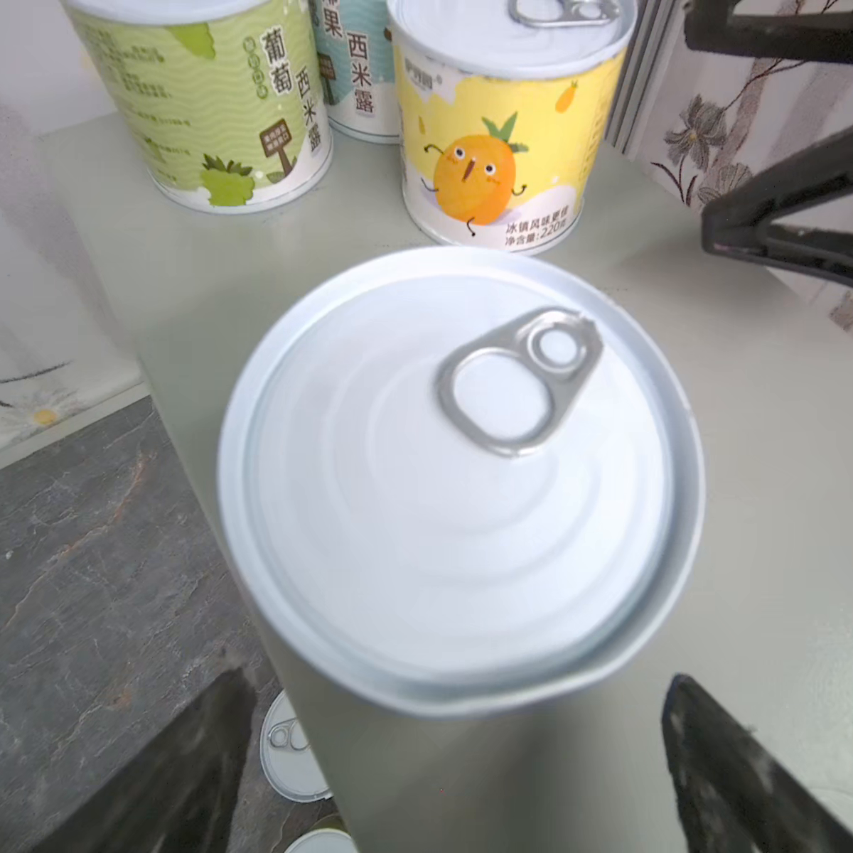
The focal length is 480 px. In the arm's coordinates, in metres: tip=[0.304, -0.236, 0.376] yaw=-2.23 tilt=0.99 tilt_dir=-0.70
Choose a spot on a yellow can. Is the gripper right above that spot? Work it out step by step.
Yellow can: pixel (506, 78)
Where the gripper would land: (448, 700)
Offset right in the picture ≈ 0.013 m
Offset up in the picture ≈ 0.137 m
Picture right, in the arm's axes = (cos(yaw), sin(yaw)) = (cos(-2.23), sin(-2.23)) = (-0.612, -0.790)
Picture up, in the arm's axes = (-sin(yaw), cos(yaw)) = (0.790, -0.612)
Move = offset right × picture right + offset up × picture up = 0.013 × (-0.612, -0.790) + 0.137 × (0.790, -0.612) = (0.100, -0.094) m
Goal = tip + move = (0.304, -0.236) + (0.100, -0.094) = (0.404, -0.330) m
Distance to move = √(0.100² + (-0.094)²) = 0.137 m
Lined up (within 0.02 m)? 0.137 ≥ 0.02, so no
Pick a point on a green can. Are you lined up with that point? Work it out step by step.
Green can: pixel (207, 69)
Where the gripper would land: (448, 700)
Offset right in the picture ≈ -0.075 m
Offset up in the picture ≈ 0.156 m
Picture right, in the arm's axes = (cos(yaw), sin(yaw)) = (cos(-2.23), sin(-2.23)) = (-0.612, -0.790)
Picture up, in the arm's axes = (-sin(yaw), cos(yaw)) = (0.790, -0.612)
Move = offset right × picture right + offset up × picture up = -0.075 × (-0.612, -0.790) + 0.156 × (0.790, -0.612) = (0.169, -0.036) m
Goal = tip + move = (0.304, -0.236) + (0.169, -0.036) = (0.473, -0.272) m
Distance to move = √(0.169² + (-0.036)²) = 0.173 m
Lined up (within 0.02 m)? 0.173 ≥ 0.02, so no
